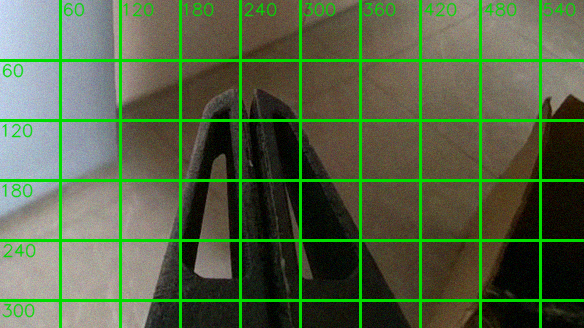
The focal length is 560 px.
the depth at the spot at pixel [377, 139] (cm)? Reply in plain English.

Estimated at 148cm.

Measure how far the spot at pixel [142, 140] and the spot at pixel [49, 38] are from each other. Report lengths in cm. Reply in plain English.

The distance is about 46cm.

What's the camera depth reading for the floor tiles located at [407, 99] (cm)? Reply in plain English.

The floor tiles located at [407, 99] sits about 161cm away.

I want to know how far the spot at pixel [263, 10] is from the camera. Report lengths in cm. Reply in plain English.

The spot at pixel [263, 10] sits about 138cm away.

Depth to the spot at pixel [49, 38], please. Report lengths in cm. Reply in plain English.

Roughly 86cm from the viewpoint.

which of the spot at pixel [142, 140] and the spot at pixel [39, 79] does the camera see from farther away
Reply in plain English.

It's the spot at pixel [142, 140].

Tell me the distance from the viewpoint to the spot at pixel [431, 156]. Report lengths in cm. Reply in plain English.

Roughly 148cm from the viewpoint.

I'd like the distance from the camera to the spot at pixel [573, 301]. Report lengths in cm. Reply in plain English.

Somewhere near 123cm.

